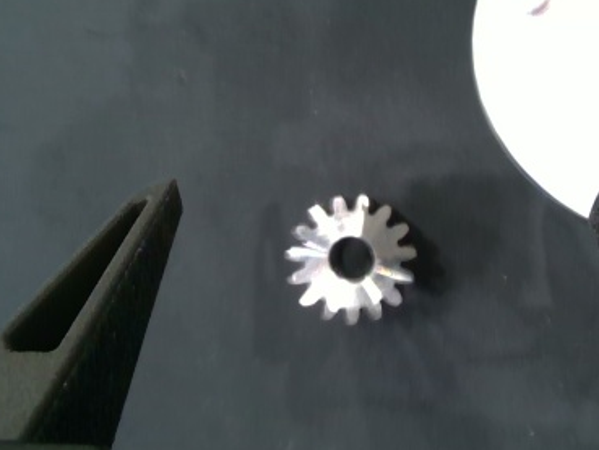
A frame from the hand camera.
Say the depth of the point at <533, 413>. Measure in m.
Answer: approx. 0.186 m
Which has the larger depth value, the disc @ <555, 104> or the point at <219, 231>?
Answer: the point at <219, 231>
What's the as-the-crow-flies distance from the disc @ <555, 104> to the point at <598, 161> (m)?
Answer: approx. 0.024 m
